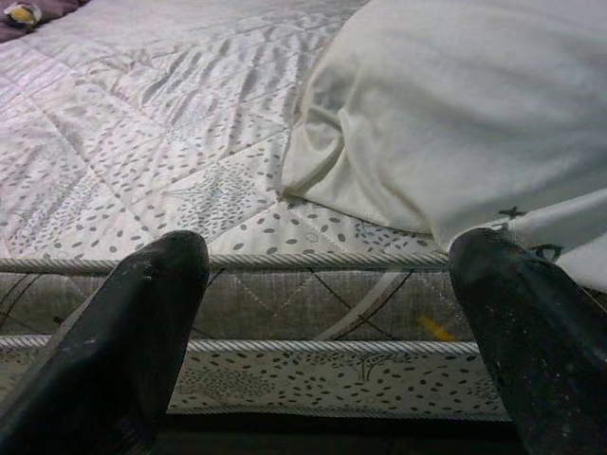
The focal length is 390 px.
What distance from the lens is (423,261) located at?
270 millimetres

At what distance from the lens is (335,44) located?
305 mm

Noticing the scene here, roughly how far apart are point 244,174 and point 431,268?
0.19 metres

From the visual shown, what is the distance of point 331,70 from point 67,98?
457 mm

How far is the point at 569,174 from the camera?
22.1 centimetres

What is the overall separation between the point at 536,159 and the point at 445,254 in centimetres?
8.5

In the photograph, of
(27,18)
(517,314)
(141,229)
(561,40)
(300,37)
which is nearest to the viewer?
(517,314)

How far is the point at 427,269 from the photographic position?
10.80 inches

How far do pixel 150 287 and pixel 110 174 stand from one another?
1.227 feet

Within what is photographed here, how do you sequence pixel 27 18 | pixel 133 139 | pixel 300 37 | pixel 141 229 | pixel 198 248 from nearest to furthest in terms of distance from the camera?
pixel 198 248
pixel 141 229
pixel 133 139
pixel 300 37
pixel 27 18

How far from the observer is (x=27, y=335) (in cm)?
31.7

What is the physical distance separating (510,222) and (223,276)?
0.20 m

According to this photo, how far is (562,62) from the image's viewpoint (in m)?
0.22

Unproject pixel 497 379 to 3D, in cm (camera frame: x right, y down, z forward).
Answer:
(3.9, 3.1, 7.7)

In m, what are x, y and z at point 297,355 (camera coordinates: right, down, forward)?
(-0.006, 0.103, 0.309)

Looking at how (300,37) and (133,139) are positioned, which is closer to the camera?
(133,139)

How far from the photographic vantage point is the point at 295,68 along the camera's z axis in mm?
575

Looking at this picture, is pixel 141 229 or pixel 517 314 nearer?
pixel 517 314

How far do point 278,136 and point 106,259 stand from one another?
8.40 inches

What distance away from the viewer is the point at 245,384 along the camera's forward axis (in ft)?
1.13

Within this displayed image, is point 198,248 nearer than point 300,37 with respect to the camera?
Yes

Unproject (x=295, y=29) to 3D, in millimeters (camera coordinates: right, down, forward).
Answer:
(-19, -374, 728)

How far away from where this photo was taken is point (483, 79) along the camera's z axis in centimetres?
23.8
